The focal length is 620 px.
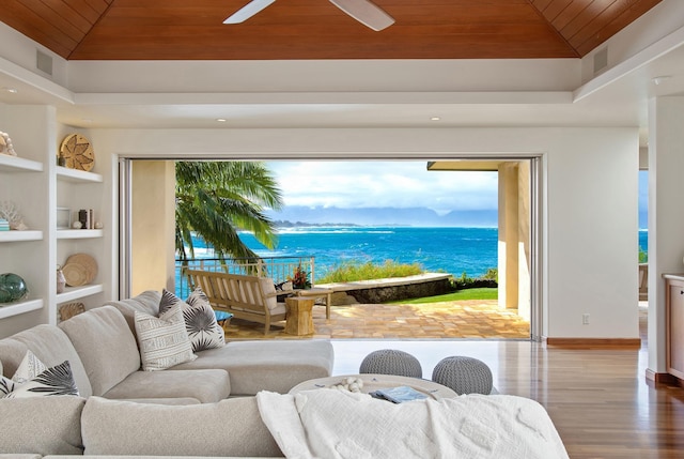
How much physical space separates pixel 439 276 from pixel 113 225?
29.8 feet

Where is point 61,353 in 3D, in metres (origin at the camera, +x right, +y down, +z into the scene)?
(-1.28, 0.57, 2.84)

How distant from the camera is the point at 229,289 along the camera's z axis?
307 inches

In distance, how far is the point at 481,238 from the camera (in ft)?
57.6

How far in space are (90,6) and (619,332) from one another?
5897 millimetres

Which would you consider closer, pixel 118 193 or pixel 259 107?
pixel 259 107

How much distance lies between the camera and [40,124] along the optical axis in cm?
541

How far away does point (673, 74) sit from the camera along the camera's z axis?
14.3 feet

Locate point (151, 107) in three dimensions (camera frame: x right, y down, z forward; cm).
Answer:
(-170, -108, 552)

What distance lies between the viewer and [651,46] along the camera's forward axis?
4.02 m

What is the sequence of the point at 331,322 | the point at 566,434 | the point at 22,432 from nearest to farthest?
the point at 22,432 → the point at 566,434 → the point at 331,322

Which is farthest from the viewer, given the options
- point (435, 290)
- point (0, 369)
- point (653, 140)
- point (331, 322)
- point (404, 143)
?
point (435, 290)

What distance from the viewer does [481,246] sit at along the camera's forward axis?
1761 cm

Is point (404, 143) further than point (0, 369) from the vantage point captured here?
Yes

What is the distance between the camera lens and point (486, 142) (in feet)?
21.5

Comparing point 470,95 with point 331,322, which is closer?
point 470,95

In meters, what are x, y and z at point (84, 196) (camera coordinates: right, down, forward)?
(-2.75, -0.35, 6.64)

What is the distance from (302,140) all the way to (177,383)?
373 cm

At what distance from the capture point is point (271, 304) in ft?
24.3

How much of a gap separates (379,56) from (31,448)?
4.49m

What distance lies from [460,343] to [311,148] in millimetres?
2598

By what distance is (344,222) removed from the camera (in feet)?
56.2

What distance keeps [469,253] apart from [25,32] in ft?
47.5
